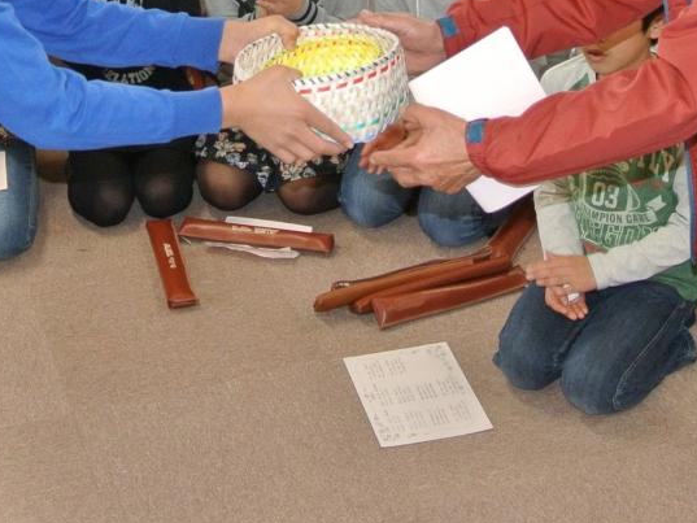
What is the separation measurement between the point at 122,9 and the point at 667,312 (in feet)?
4.15

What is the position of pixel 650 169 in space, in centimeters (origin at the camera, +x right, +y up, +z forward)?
(60, 18, 284)

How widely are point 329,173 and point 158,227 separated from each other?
1.44 ft

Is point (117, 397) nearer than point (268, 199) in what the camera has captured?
Yes

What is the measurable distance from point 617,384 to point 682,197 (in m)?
0.39

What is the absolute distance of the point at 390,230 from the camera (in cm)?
365

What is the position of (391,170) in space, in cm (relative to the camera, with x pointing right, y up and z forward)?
(6, 13, 209)

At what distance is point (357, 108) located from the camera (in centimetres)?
224

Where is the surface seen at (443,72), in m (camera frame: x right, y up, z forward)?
(0.14, 0.29, 2.21)

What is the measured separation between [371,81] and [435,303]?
106 cm

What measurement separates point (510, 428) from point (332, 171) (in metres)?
1.06

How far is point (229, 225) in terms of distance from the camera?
3563 millimetres

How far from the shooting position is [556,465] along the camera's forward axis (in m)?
2.73

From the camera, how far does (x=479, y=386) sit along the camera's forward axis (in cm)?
299

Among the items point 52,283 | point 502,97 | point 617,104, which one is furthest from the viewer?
point 52,283

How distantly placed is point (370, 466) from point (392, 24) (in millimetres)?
839

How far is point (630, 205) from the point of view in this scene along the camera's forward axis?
9.41ft

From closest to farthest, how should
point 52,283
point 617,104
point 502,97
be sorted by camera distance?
point 617,104, point 502,97, point 52,283

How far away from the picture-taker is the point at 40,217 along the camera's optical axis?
12.4 feet

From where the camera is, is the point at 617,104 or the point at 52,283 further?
the point at 52,283

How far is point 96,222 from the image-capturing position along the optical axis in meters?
3.71

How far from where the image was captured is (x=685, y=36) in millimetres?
1788

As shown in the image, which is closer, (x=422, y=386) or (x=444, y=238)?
(x=422, y=386)
